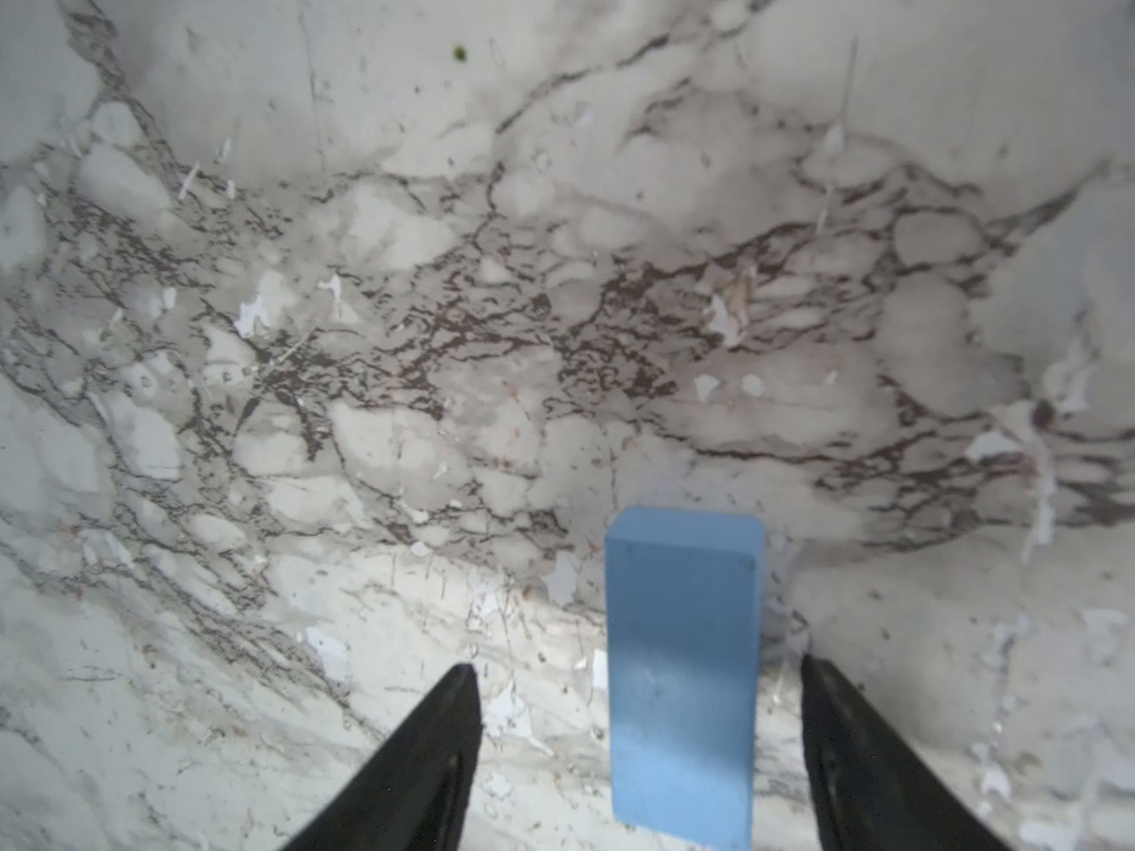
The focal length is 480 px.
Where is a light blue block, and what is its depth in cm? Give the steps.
Pixel: (683, 559)
Endpoints: (609, 675), (756, 683)
Size in the image = √((756 − 609)² + (683 − 675)²) = 147 px
Actual size ≈ 2.7 cm
Distance = focal length × actual size ÷ size in the image = 480 × 2.7 ÷ 147 = 8.8 cm
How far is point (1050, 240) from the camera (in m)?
0.073
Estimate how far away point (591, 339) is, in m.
0.097
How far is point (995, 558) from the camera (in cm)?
8.3
